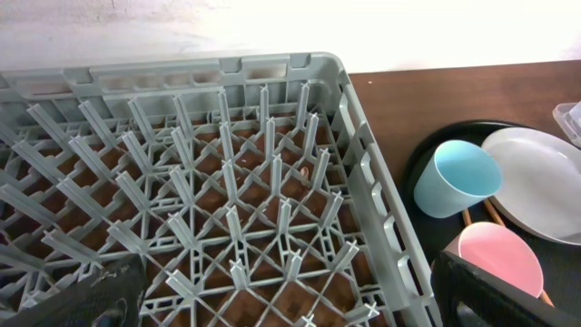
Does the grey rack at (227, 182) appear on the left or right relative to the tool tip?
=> left
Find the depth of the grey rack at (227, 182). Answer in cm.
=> 35.2 centimetres
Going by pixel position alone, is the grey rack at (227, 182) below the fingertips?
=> no
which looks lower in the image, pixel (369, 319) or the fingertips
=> pixel (369, 319)
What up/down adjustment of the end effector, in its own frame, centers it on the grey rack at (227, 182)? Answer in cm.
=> down by 10.2 centimetres
